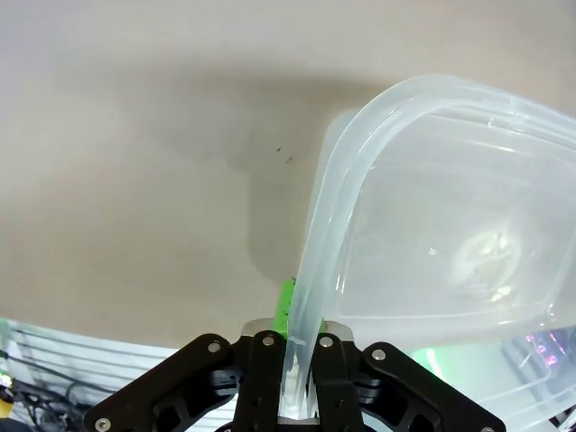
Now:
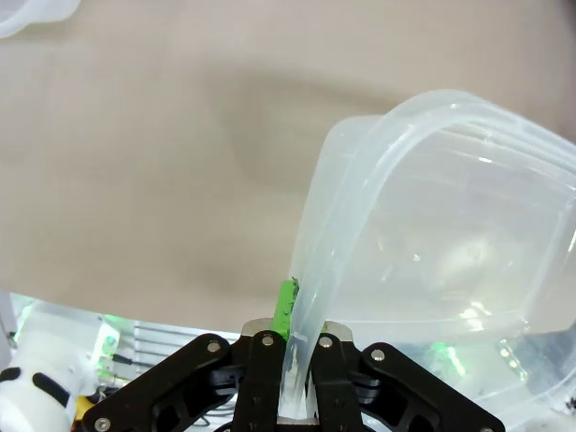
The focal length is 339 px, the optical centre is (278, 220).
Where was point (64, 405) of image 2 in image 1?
out of view
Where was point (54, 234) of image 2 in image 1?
out of view
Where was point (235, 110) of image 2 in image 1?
out of view
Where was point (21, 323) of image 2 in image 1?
out of view
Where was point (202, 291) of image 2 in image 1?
out of view
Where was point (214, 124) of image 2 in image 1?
out of view
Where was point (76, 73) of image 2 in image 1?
out of view
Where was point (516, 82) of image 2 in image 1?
out of view
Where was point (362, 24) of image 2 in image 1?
out of view
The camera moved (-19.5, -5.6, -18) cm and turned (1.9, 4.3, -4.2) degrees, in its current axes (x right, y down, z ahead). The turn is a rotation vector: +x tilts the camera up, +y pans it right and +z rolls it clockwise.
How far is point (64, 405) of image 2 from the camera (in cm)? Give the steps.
In image 1: out of view, so can't triangulate
Depth by eye ≈ 31.8 cm
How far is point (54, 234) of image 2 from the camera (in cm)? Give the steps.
In image 1: out of view, so can't triangulate
Depth by eye ≈ 29.1 cm
